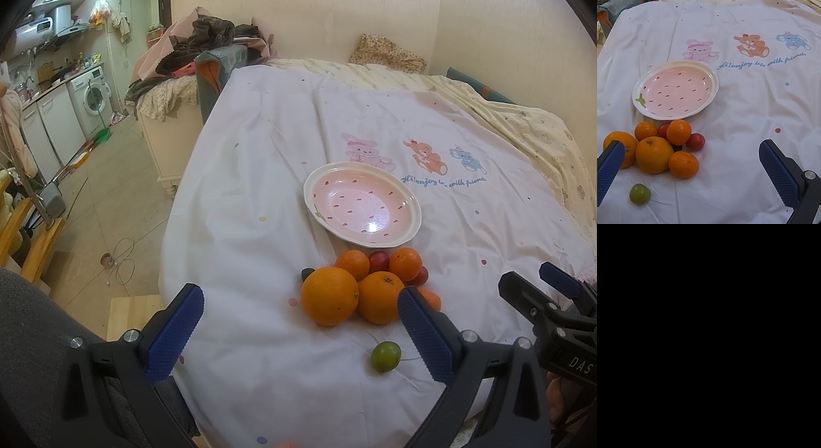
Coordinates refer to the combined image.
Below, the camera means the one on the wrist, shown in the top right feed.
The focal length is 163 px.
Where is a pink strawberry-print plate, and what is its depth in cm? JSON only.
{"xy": [712, 78], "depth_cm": 37.7}
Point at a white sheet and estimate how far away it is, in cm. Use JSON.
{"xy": [778, 104], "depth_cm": 29.6}
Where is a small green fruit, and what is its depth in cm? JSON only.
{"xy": [639, 194], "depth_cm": 18.8}
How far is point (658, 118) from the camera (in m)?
0.298
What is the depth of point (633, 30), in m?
0.591
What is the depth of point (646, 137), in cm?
27.5
